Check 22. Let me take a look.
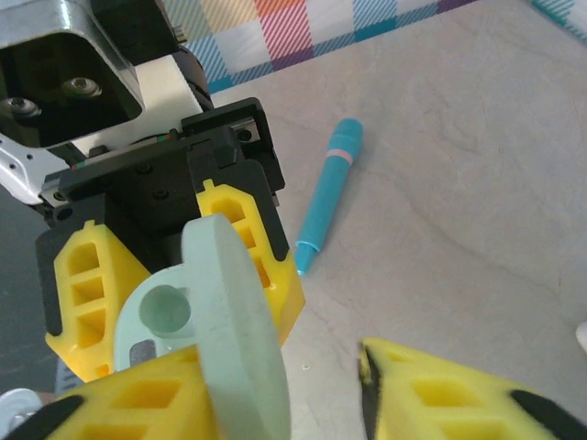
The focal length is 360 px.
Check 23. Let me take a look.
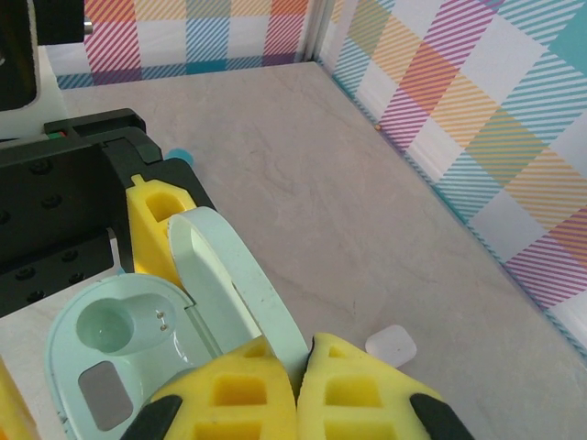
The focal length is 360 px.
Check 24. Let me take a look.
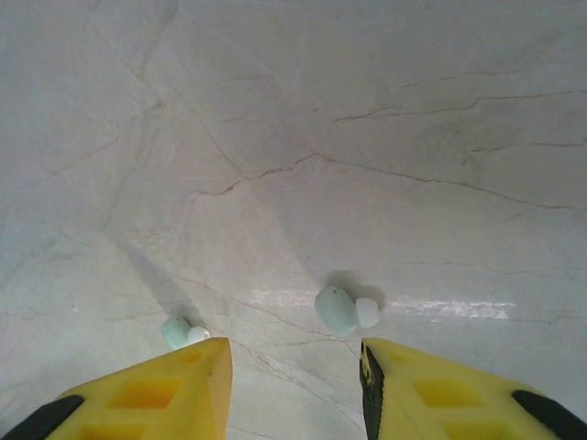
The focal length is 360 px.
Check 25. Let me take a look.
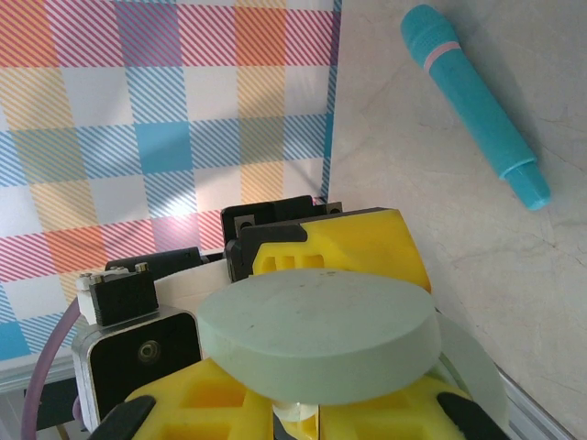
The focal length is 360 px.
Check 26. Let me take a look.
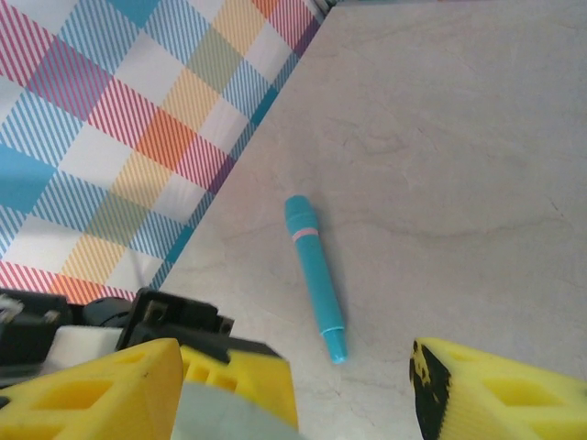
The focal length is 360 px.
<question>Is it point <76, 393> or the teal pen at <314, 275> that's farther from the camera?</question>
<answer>the teal pen at <314, 275></answer>
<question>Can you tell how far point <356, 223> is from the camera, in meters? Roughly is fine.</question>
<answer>around 0.49 metres</answer>
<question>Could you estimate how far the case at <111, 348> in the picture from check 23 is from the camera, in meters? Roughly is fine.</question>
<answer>around 0.10 metres</answer>
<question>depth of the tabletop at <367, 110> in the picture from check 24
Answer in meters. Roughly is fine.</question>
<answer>around 0.14 metres</answer>
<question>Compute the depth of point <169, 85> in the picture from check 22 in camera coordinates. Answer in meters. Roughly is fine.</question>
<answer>around 0.14 metres</answer>
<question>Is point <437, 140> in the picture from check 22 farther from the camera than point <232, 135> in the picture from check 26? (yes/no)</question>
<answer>no</answer>
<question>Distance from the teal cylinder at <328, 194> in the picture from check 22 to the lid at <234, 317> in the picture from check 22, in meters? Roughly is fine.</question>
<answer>around 0.40 metres</answer>
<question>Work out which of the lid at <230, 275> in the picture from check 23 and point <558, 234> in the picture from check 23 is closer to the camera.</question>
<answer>the lid at <230, 275> in the picture from check 23</answer>
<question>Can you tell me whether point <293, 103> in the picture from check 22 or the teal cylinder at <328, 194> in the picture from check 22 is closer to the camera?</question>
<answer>the teal cylinder at <328, 194> in the picture from check 22</answer>
